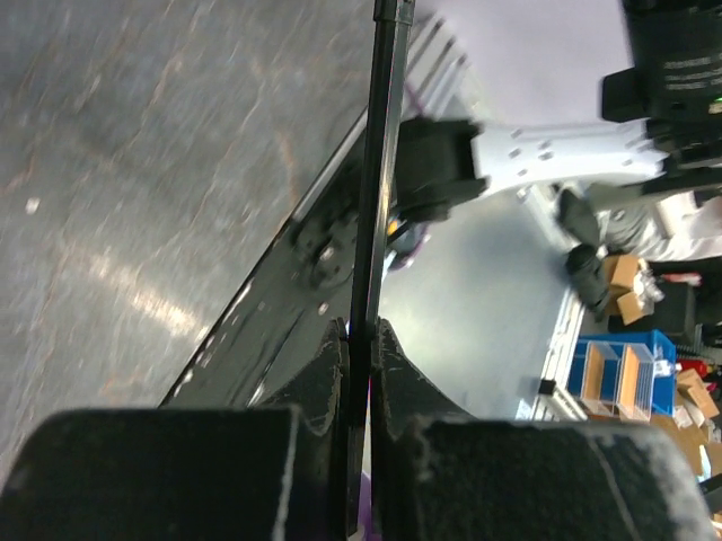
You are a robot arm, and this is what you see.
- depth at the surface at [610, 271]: 271.3 centimeters.
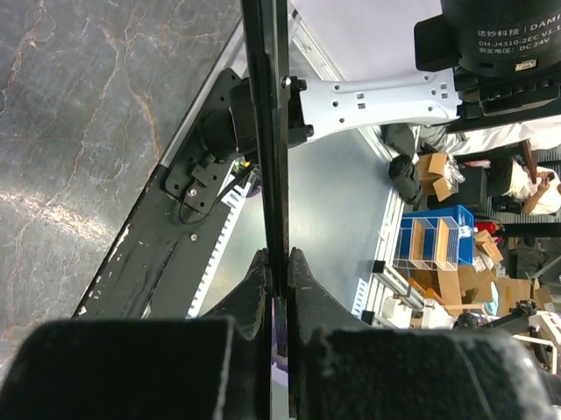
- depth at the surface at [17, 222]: 29.5 centimeters.
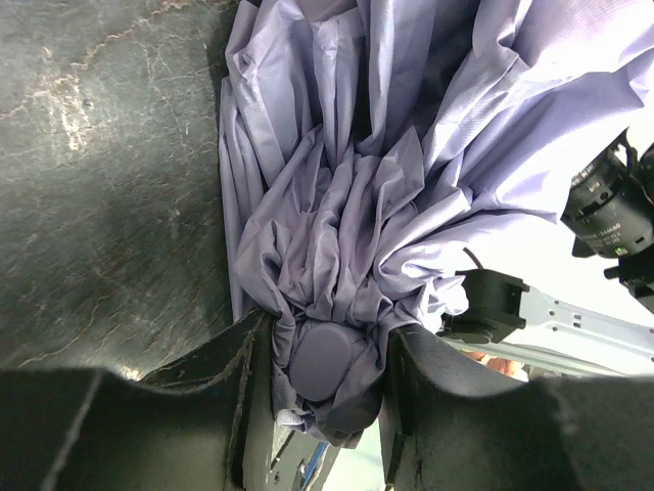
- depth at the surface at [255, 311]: 12.0 centimeters.
